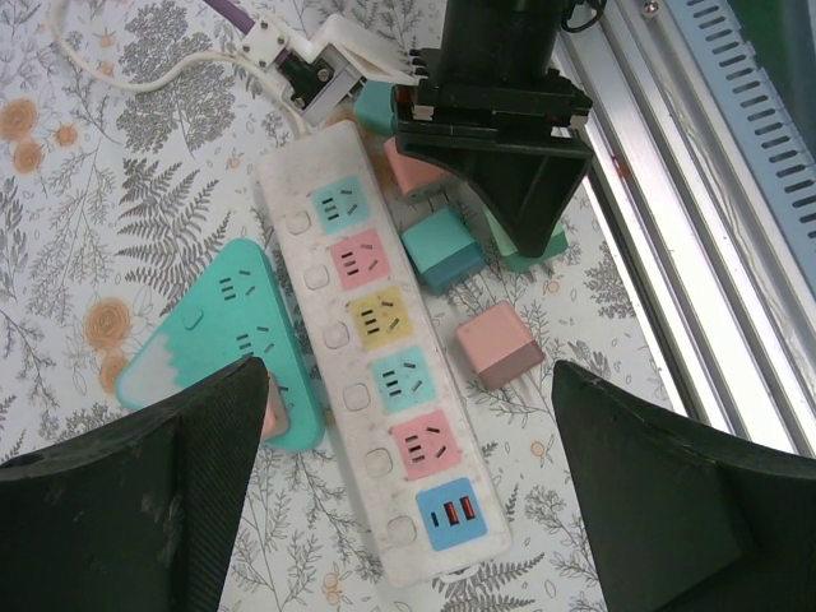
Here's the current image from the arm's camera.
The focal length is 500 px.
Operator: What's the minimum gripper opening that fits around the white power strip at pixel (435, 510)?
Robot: 8 cm.
